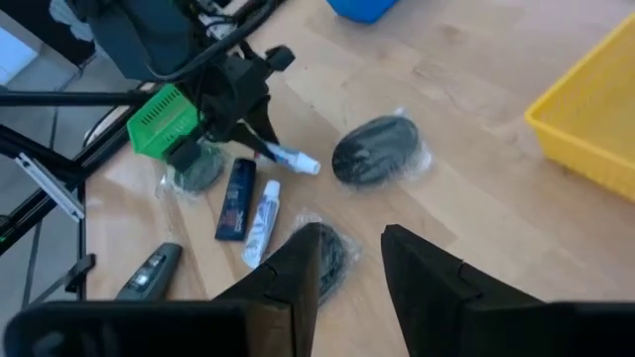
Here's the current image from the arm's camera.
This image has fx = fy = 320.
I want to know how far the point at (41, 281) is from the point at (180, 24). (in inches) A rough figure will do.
I get 104 in.
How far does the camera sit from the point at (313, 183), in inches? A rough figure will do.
It's 14 in away.
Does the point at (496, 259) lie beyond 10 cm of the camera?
yes
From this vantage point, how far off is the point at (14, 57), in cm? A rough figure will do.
I'd estimate 320 cm.
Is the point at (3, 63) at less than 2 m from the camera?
no
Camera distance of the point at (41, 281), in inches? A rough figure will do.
It's 83 in away.
